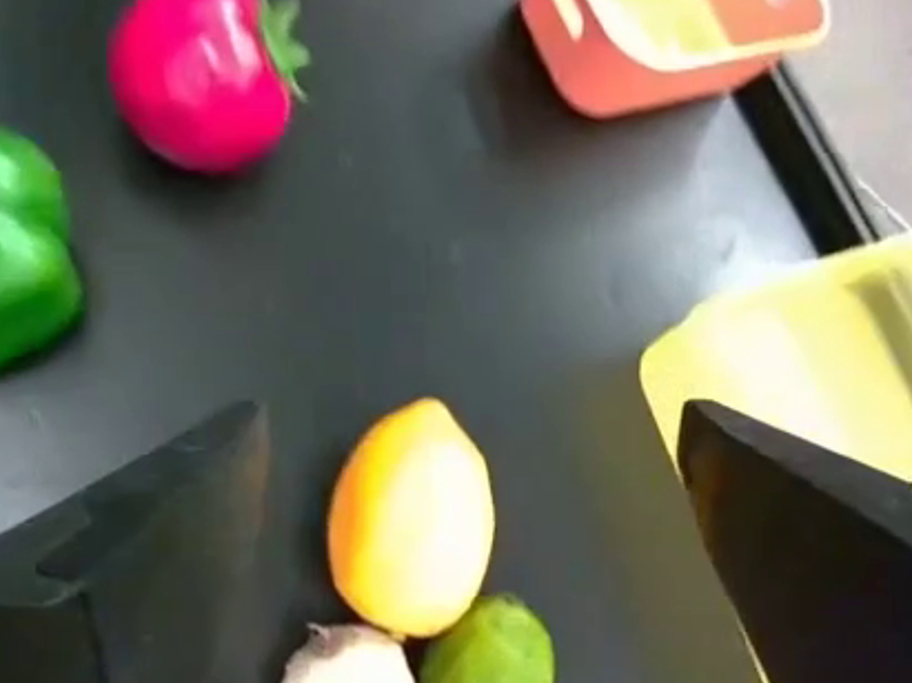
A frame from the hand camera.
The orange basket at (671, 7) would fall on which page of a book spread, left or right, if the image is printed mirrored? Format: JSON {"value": "left"}
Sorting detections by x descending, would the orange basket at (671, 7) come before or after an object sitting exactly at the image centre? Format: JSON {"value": "before"}
